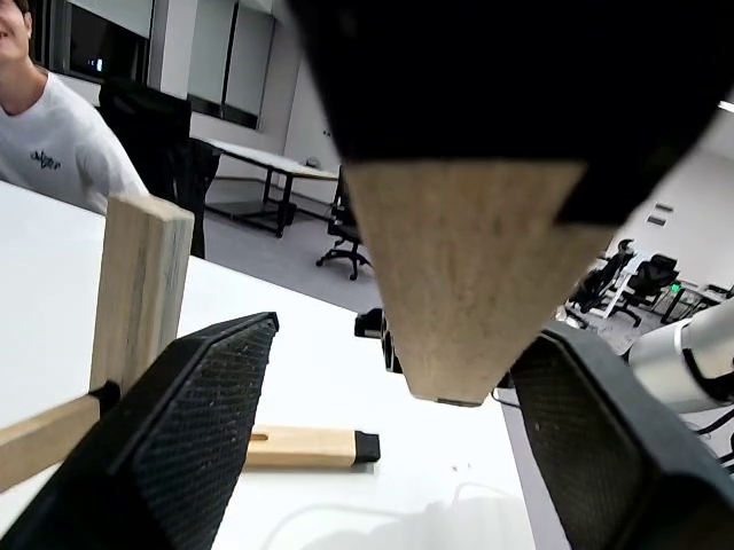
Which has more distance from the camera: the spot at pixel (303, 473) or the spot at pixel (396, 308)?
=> the spot at pixel (303, 473)
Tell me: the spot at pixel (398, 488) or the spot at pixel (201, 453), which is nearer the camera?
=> the spot at pixel (201, 453)
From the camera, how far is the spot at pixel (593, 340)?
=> approximately 7.0cm
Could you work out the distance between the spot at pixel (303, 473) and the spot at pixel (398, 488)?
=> approximately 9.8cm
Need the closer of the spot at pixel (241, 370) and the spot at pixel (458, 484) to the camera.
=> the spot at pixel (241, 370)
